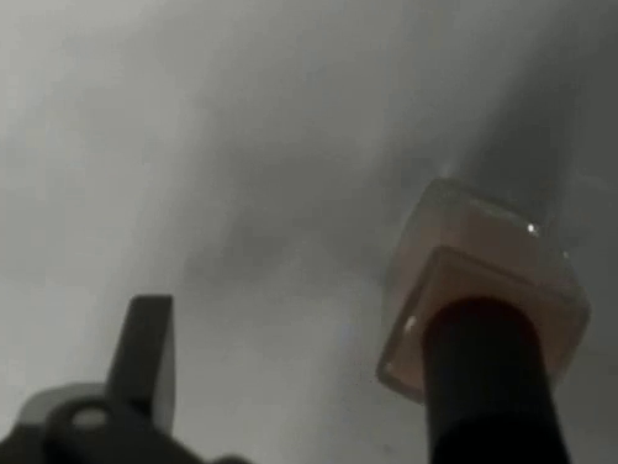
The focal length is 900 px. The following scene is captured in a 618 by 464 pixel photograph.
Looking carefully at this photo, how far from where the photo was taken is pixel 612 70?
0.569 feet

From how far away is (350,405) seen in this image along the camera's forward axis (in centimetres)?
20.1

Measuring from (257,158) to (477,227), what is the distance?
0.174 ft

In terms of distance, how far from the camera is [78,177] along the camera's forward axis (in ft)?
0.630

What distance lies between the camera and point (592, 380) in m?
0.192

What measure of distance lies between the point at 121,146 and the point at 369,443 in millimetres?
85

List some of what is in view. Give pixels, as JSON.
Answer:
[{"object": "upright pink glass nail-polish bottle", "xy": [485, 347]}]

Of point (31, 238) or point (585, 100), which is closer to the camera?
point (585, 100)

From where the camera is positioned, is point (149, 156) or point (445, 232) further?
point (149, 156)

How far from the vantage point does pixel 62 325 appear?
20.3 cm

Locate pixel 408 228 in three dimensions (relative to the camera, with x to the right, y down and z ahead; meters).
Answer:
(0.020, -0.001, 0.182)

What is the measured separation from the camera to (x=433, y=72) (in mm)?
177

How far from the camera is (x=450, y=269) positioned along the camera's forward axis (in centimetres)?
14.0

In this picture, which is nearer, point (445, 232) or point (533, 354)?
point (533, 354)

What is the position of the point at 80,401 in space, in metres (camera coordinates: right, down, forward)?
(-0.029, 0.022, 0.115)

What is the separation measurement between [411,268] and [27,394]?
105 millimetres

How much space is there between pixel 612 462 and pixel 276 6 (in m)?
0.118

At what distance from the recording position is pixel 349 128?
182 mm
